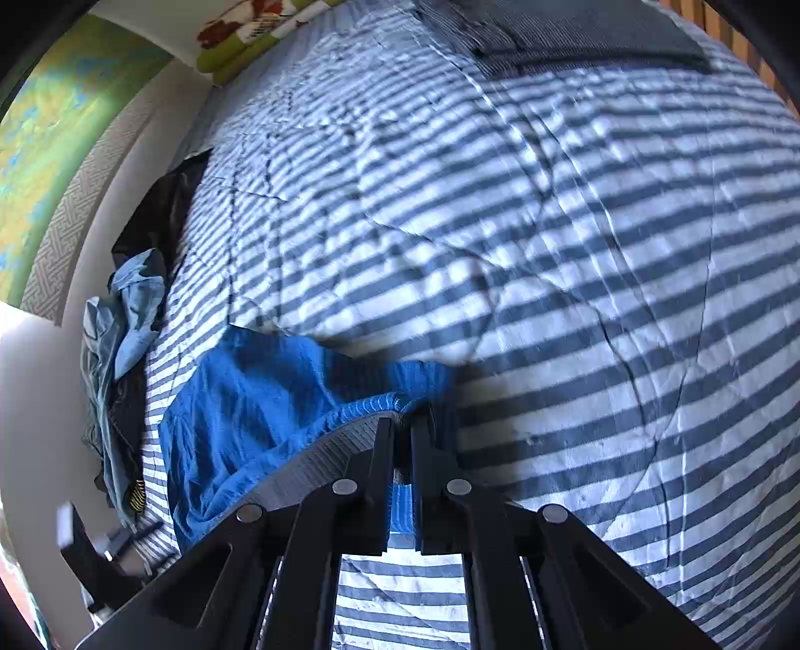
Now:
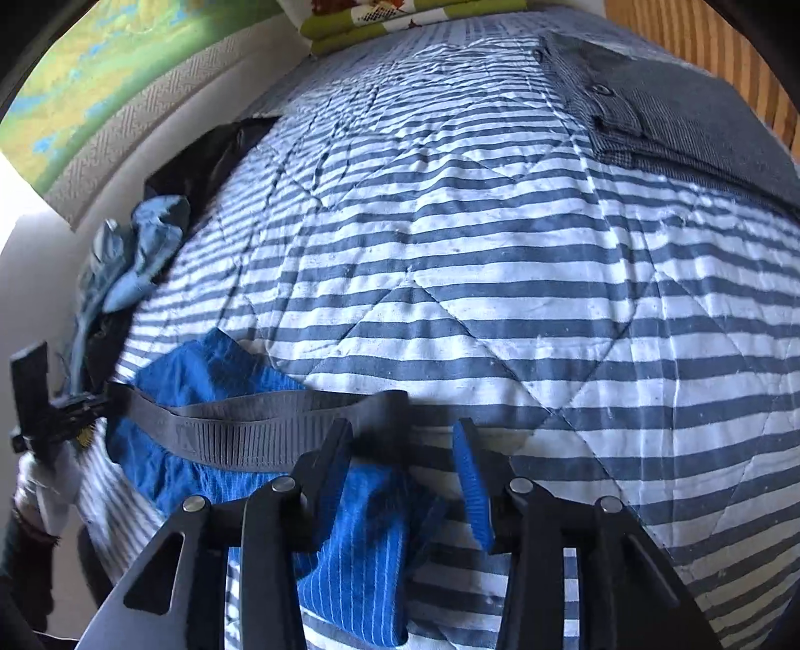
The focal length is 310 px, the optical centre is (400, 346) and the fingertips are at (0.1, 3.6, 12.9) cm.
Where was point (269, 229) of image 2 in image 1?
[243, 237]
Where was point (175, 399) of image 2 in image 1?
[208, 404]
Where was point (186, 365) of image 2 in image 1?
[211, 367]
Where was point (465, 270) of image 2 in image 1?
[410, 198]
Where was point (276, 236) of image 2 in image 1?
[252, 240]
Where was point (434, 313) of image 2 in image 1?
[397, 237]
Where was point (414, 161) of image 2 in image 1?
[343, 138]
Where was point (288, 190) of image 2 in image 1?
[247, 202]
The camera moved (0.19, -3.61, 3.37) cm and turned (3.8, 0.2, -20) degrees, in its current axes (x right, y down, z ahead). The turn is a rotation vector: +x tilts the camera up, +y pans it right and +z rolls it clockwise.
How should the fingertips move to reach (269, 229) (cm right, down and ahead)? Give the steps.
In image 1: (243, 237)
Lens distortion: too large to triangulate
Depth ~ 25.5 cm
Right of the camera ~ -12.2 cm
Down from the camera ~ -10.9 cm
Offset = (right, down, depth) - fingertips = (-12.2, -10.9, 25.5) - (0.1, 3.6, 12.9) = (-12.3, -14.5, 12.6) cm
Between the fingers? no
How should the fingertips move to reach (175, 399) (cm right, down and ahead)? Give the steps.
In image 1: (208, 404)
Lens distortion: too large to triangulate
Depth ~ 19.7 cm
Right of the camera ~ -18.1 cm
Down from the camera ~ 4.3 cm
Offset = (right, down, depth) - fingertips = (-18.1, 4.3, 19.7) - (0.1, 3.6, 12.9) = (-18.2, 0.7, 6.8) cm
Between the fingers? no
